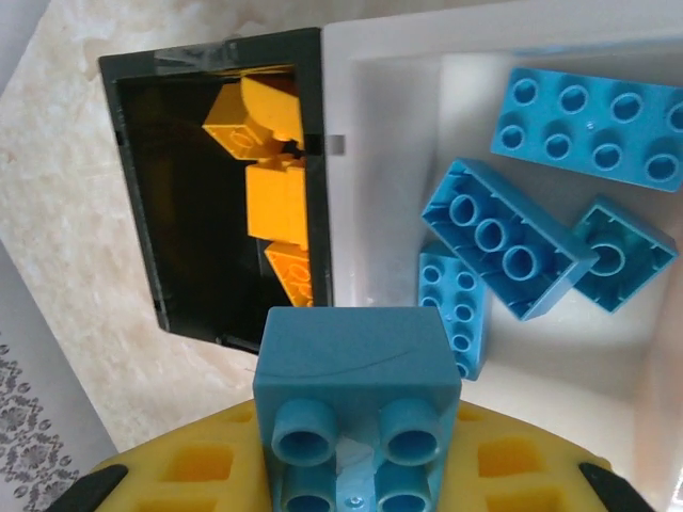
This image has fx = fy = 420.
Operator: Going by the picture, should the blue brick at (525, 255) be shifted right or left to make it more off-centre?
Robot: right
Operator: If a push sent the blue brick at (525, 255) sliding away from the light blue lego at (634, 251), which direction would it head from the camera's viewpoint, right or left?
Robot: left
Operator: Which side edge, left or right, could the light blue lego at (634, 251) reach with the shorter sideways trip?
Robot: right
